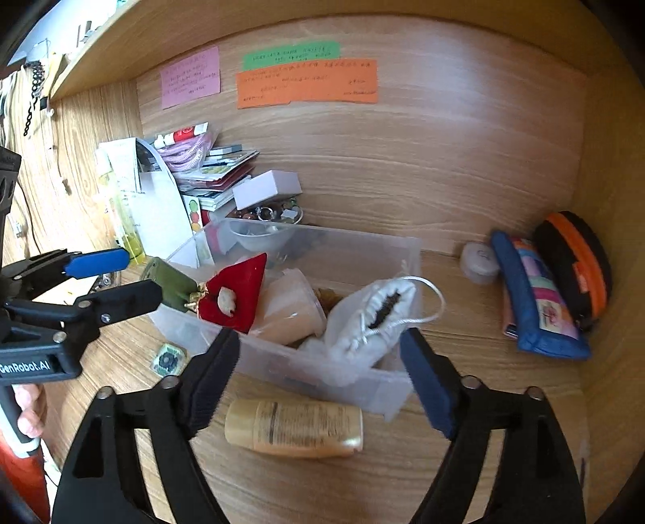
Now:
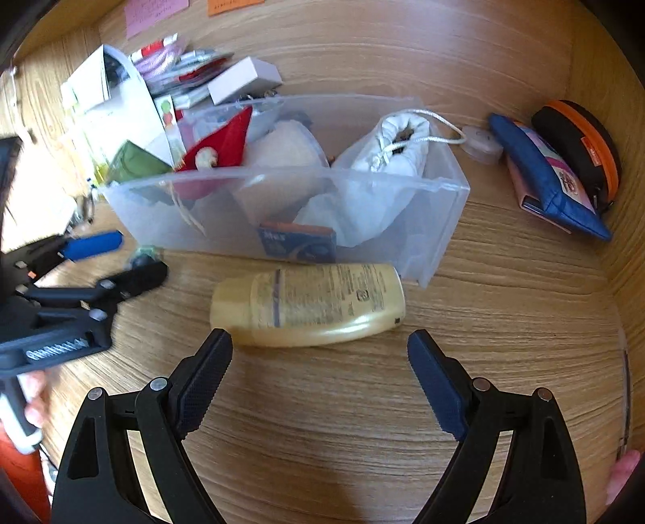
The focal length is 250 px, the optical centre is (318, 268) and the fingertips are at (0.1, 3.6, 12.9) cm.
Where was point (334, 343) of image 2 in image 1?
[309, 457]
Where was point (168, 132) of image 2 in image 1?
[195, 232]
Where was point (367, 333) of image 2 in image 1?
[333, 455]
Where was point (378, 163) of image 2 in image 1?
[357, 345]
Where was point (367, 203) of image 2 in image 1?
[345, 371]
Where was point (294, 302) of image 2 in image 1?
[284, 431]
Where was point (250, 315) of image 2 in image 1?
[253, 433]
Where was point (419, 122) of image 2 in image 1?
[407, 288]
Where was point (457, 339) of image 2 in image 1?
[406, 462]
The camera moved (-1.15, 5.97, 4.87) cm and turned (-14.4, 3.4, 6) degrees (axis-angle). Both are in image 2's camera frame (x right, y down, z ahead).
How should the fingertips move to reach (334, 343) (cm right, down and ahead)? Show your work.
Same point in image 1: (309, 457)
Lens distortion: too large to triangulate
Depth ~ 12.3 cm
Right of the camera = (x - centre x) * depth / focal length = (334 - 318) * 12.3 / 250 = 0.8 cm
Down from the camera = (y - centre y) * depth / focal length = (343 - 268) * 12.3 / 250 = 3.7 cm
Offset = (right, down, depth) - fingertips = (0.8, 3.7, 12.3) - (0.1, 3.6, 12.9) = (0.7, 0.1, -0.6) cm
Is that point where the fingertips would close? yes
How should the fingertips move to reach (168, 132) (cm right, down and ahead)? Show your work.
Same point in image 1: (195, 232)
Lens distortion: too large to triangulate
Depth ~ 20.5 cm
Right of the camera ~ -16.3 cm
Down from the camera ~ -14.7 cm
Offset = (right, down, depth) - fingertips = (-16.3, -14.7, 20.5) - (0.1, 3.6, 12.9) = (-16.4, -18.3, 7.6) cm
Is that point where the fingertips would close? no
